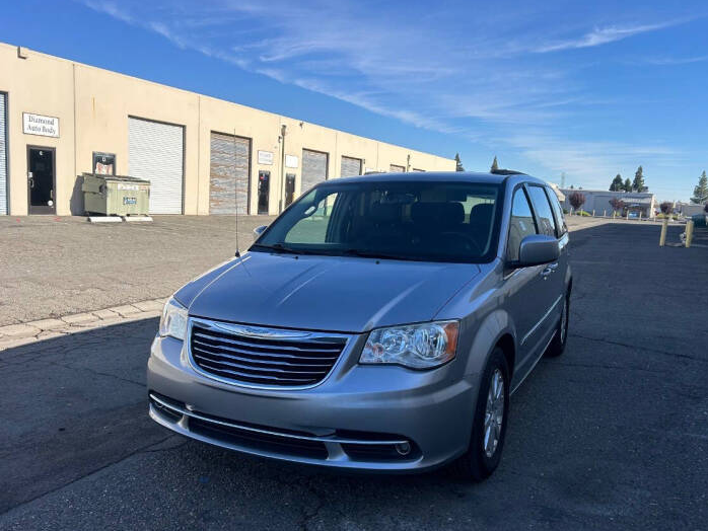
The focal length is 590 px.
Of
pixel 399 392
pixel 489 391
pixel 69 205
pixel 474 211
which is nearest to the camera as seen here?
pixel 399 392

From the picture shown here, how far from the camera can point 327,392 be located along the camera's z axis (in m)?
2.65

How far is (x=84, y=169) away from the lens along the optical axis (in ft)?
75.8

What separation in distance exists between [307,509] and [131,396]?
2.16m

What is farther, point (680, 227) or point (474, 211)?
point (680, 227)

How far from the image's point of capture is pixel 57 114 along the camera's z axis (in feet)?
71.7

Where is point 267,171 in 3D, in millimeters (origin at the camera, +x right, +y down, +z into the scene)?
(-4874, -5276, 33300)

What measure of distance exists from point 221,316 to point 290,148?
32.7 metres

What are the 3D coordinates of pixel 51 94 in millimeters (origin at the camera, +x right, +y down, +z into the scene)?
(-10947, -6178, 21602)

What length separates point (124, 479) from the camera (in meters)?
3.23

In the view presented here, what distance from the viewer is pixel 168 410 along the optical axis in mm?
3171

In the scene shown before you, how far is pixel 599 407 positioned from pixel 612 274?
1019 centimetres

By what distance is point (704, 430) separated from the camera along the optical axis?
4.08 m

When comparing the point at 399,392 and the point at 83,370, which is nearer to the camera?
the point at 399,392

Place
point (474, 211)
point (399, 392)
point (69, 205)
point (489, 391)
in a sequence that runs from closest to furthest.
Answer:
point (399, 392)
point (489, 391)
point (474, 211)
point (69, 205)

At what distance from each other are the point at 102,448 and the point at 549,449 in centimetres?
279

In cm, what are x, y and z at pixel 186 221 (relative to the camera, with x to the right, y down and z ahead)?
(-682, -179, 2408)

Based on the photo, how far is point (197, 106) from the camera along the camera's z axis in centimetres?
2795

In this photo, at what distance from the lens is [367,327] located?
9.02ft

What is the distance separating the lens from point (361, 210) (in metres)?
4.32

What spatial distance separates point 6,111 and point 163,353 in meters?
21.3

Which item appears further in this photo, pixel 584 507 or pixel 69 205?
pixel 69 205

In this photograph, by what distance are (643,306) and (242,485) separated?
314 inches
